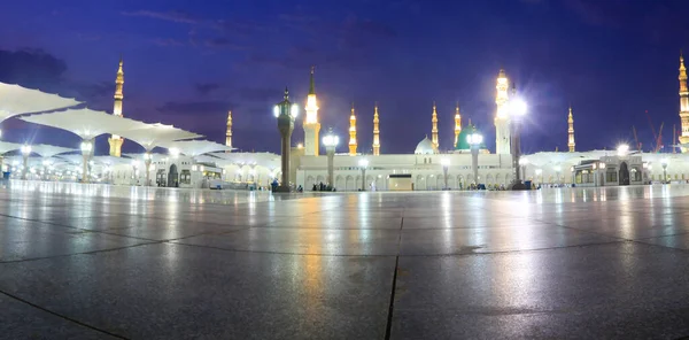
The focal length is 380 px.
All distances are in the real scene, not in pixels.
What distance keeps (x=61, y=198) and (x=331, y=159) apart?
33.7 metres

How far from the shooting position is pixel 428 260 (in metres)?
2.34

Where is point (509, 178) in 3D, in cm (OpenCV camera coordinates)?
(2485, 130, 5672)

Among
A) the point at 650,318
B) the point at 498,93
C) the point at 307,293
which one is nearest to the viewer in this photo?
the point at 650,318

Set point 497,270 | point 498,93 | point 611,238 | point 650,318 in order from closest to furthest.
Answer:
point 650,318
point 497,270
point 611,238
point 498,93

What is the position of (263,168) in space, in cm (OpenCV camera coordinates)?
(-1555, -33, 7225)

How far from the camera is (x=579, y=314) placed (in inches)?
51.6

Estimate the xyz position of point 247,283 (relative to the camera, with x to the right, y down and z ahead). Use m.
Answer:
(-0.45, 0.53, 1.75)

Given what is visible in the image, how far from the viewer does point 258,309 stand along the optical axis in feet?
4.54

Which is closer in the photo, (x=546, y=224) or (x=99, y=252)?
(x=99, y=252)

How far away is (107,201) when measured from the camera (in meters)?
9.12

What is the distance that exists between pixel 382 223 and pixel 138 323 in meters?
3.74

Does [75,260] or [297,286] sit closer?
[297,286]

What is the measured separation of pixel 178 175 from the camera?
58.8 metres

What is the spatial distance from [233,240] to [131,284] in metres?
1.46

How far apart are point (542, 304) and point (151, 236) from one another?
3.16 metres

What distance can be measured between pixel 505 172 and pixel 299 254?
59.6m

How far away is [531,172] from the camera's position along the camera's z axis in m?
65.9

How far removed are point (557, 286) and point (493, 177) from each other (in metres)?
59.4

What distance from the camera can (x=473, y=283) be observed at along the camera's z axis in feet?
5.79

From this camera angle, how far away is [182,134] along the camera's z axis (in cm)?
5784

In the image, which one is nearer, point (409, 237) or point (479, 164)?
point (409, 237)

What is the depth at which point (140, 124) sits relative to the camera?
50656 millimetres
